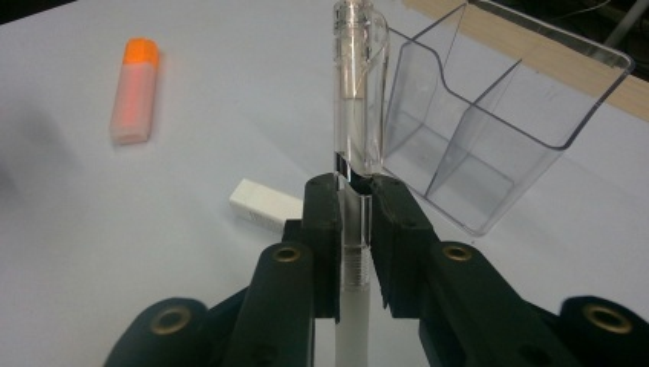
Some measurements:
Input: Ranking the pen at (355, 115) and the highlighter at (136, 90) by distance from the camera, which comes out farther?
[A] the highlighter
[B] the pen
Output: [A] the highlighter
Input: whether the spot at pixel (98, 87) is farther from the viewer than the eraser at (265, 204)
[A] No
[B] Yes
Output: [B] Yes
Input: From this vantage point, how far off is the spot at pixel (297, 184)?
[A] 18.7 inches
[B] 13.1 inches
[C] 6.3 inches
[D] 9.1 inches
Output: [D] 9.1 inches
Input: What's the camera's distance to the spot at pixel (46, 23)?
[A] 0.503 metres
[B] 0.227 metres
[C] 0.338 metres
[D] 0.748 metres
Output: [C] 0.338 metres
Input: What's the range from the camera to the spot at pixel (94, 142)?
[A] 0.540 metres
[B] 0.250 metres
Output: [B] 0.250 metres
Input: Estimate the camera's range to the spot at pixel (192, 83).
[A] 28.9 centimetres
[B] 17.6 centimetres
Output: [A] 28.9 centimetres
